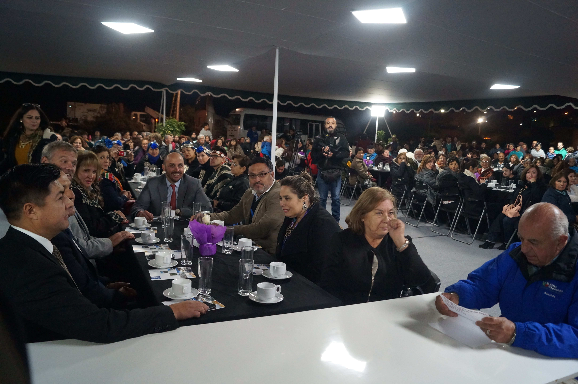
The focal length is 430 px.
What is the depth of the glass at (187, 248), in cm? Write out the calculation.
Edges: (187, 234), (186, 265)
Actual size ≈ 17.3 cm
Size in the image = sqrt((187 - 186)^2 + (265 - 234)^2) = 31 px
Depth = focal length * actual size / size in the image = 430 * 17.3 / 31 = 240.0 cm
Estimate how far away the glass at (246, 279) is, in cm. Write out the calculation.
Edges: (246, 258), (244, 296)
Actual size ≈ 16.0 cm
Size in the image = sqrt((246 - 244)^2 + (296 - 258)^2) = 38 px
Depth = focal length * actual size / size in the image = 430 * 16.0 / 38 = 181.1 cm
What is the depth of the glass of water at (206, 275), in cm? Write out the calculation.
Edges: (205, 256), (203, 293)
Actual size ≈ 16.0 cm
Size in the image = sqrt((205 - 203)^2 + (293 - 256)^2) = 37 px
Depth = focal length * actual size / size in the image = 430 * 16.0 / 37 = 185.9 cm
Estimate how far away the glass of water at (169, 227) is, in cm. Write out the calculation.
Edges: (169, 216), (168, 242)
Actual size ≈ 15.7 cm
Size in the image = sqrt((169 - 168)^2 + (242 - 216)^2) = 26 px
Depth = focal length * actual size / size in the image = 430 * 15.7 / 26 = 259.7 cm
